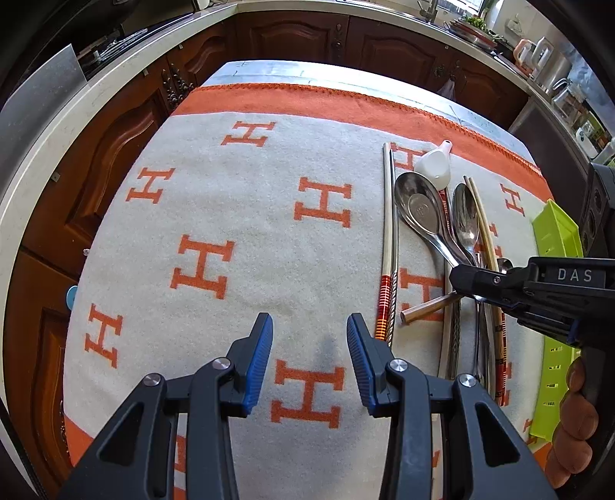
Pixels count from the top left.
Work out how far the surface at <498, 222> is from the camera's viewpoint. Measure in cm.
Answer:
It's roughly 20.4 cm from the lens.
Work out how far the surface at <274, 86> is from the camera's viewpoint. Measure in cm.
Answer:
It's roughly 25.8 cm from the lens.
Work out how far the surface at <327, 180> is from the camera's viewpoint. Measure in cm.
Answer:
It's roughly 20.0 cm from the lens.
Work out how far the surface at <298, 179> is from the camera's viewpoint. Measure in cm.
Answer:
It's roughly 19.9 cm from the lens.
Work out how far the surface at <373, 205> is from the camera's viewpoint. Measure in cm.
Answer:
It's roughly 19.4 cm from the lens.
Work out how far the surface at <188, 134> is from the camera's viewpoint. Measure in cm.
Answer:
It's roughly 21.8 cm from the lens.
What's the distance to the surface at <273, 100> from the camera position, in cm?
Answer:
Roughly 24.6 cm from the viewpoint.
